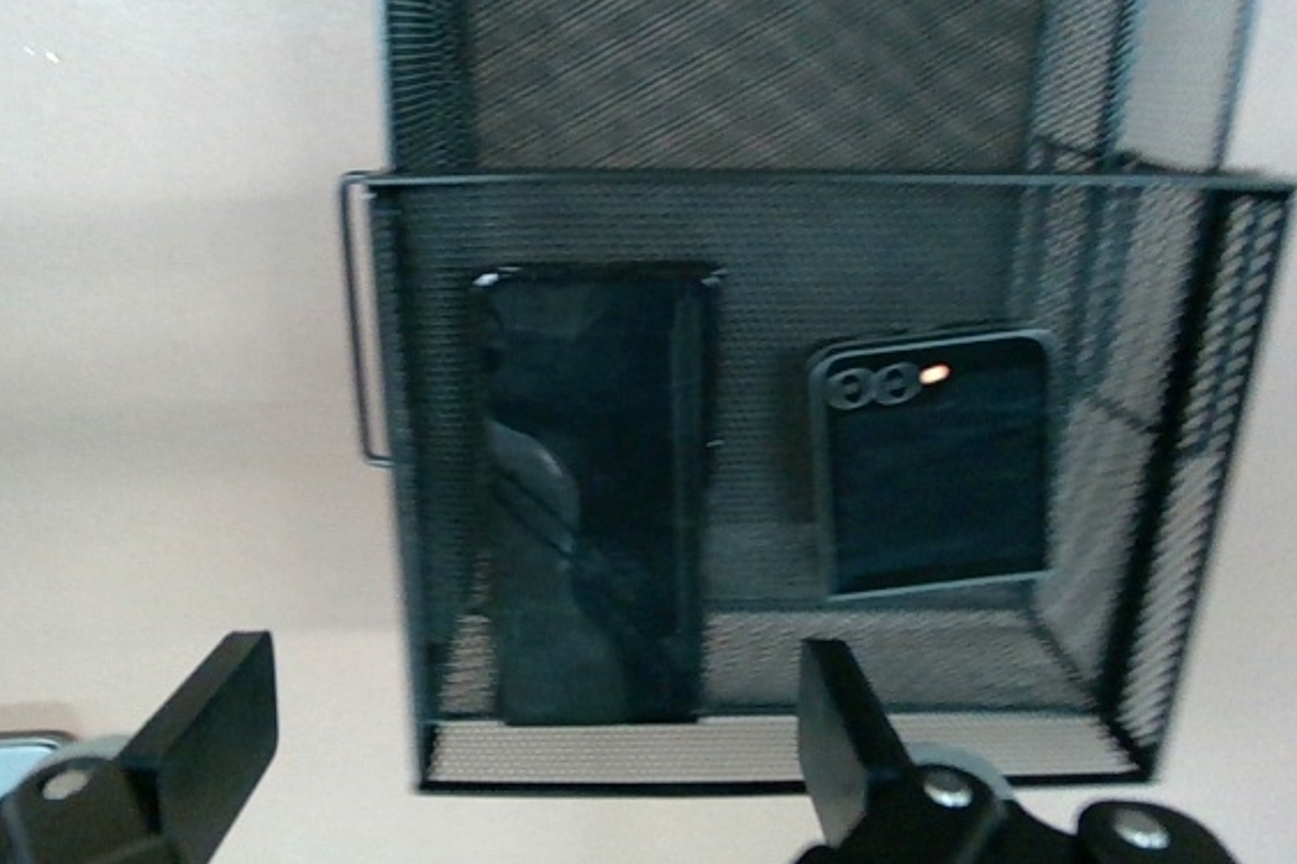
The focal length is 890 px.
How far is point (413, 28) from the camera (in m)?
0.272
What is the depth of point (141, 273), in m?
0.389
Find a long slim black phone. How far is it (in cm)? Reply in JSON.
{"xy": [593, 494], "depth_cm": 27.5}
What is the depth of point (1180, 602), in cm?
27.9
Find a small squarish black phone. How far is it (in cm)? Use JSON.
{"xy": [938, 464], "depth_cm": 26.7}
